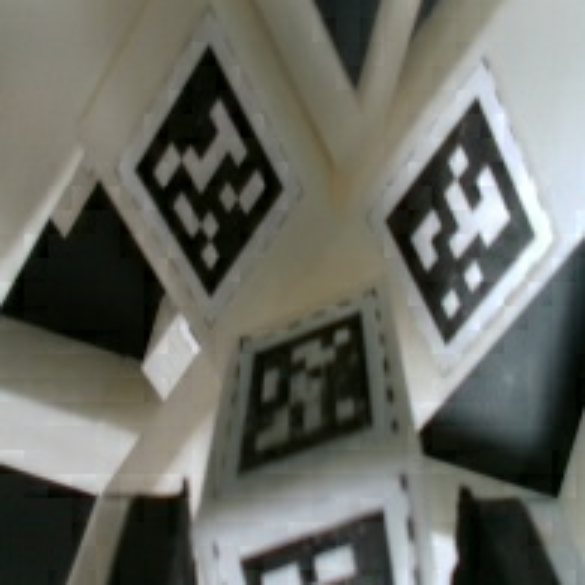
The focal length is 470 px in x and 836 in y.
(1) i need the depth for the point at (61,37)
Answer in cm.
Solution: I'd say 8.5cm.
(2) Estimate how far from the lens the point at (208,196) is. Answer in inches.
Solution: It's about 3.6in away.
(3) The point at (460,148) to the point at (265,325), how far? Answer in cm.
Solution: They're about 4.2cm apart.
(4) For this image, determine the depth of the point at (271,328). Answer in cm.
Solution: The camera is 9.2cm from the point at (271,328).
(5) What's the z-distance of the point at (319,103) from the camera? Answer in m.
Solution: Around 0.094m.
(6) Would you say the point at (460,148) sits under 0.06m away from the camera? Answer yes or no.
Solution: No.
